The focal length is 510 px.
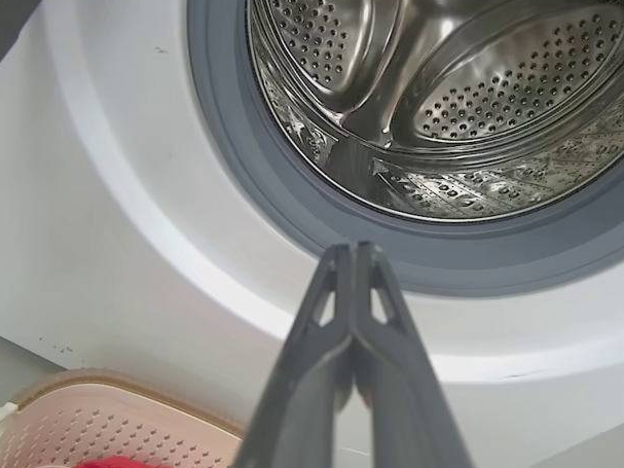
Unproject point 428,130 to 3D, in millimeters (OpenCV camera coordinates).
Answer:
(169, -152, 731)

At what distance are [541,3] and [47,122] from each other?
0.561 m

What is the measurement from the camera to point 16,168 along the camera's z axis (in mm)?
381

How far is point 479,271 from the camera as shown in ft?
1.229

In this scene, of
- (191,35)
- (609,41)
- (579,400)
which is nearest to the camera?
(191,35)

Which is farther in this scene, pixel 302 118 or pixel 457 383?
pixel 302 118

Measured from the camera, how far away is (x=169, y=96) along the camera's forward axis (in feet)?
1.128

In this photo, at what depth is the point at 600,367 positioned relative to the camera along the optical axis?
1.249 ft

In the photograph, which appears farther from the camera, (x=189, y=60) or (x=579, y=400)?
(x=579, y=400)

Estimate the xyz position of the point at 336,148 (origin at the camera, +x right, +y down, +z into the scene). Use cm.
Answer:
(3.5, -11.9, 71.1)

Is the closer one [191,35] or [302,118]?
[191,35]

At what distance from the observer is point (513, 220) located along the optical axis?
416 millimetres

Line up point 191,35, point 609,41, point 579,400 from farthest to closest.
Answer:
point 609,41 > point 579,400 > point 191,35

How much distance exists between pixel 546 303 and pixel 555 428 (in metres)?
0.138

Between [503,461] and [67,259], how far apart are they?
1.434ft

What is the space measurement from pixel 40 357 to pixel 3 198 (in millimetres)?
216

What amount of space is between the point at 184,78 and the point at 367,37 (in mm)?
402

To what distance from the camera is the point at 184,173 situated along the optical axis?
379 millimetres

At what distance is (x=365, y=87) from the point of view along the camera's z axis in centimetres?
71.2

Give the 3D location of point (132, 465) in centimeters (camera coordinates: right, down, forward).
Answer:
(-16.4, 21.2, 48.5)

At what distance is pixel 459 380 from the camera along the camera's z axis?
0.423 metres

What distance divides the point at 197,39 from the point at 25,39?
0.102 m

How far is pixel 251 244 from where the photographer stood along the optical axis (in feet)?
1.333
